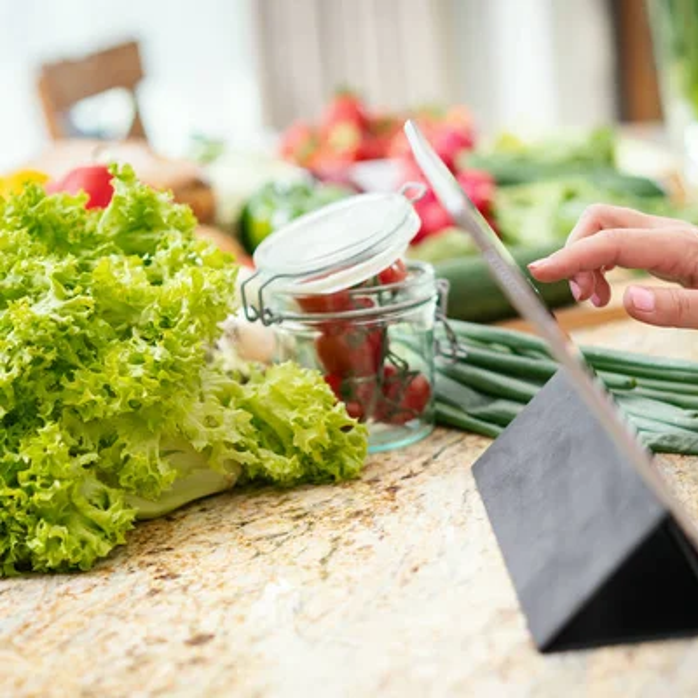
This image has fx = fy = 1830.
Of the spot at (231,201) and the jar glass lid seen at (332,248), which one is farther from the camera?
The spot at (231,201).
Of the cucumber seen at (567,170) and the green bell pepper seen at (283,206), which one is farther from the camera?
The cucumber.
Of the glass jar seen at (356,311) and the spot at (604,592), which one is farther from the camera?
The glass jar seen at (356,311).
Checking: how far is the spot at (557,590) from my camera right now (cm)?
77.0 centimetres.
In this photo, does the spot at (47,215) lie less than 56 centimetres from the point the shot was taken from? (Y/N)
N.
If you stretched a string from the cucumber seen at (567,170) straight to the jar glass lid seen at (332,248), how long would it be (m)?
0.855 metres.
